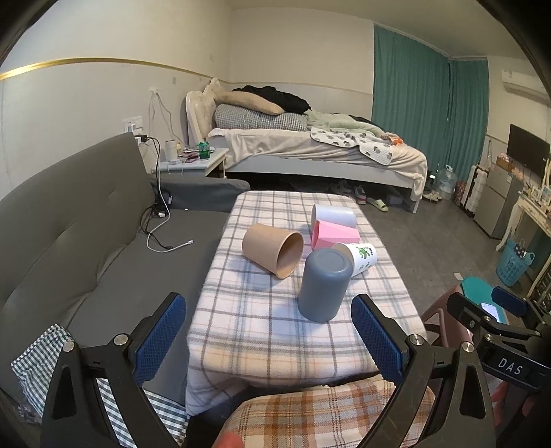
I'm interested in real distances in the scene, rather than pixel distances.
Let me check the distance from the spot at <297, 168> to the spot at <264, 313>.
1510 millimeters.

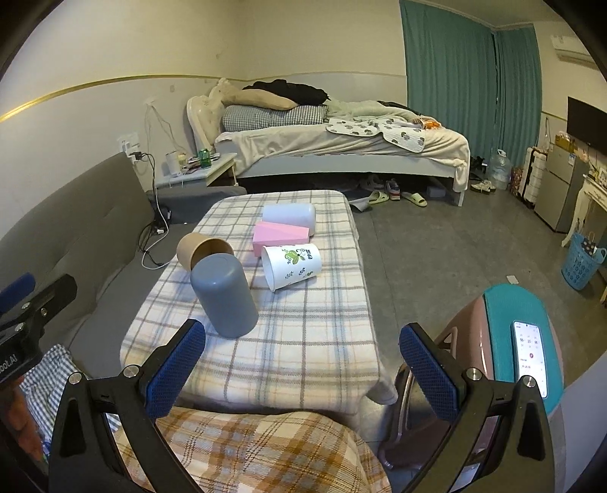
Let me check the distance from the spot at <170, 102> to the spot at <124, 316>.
1433 millimeters.

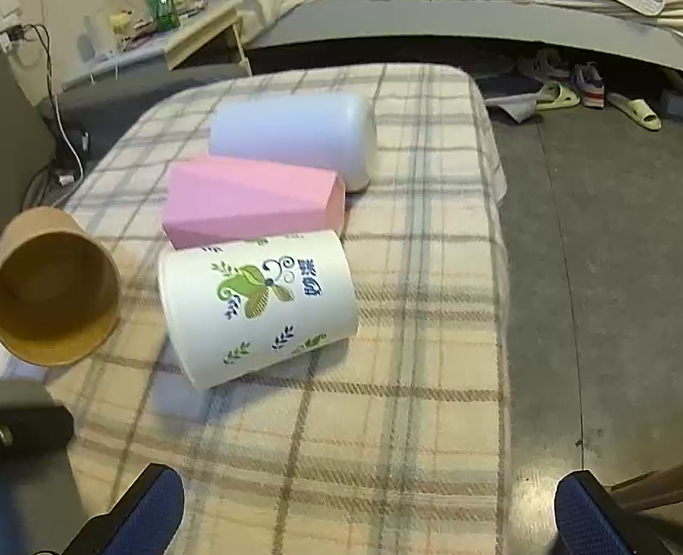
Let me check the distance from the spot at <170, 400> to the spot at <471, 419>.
155 millimeters.

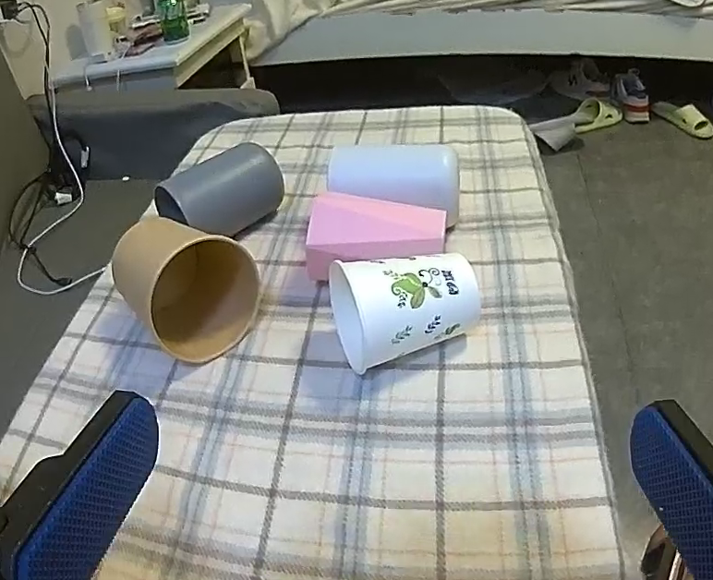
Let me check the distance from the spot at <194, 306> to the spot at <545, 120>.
1536 millimeters.

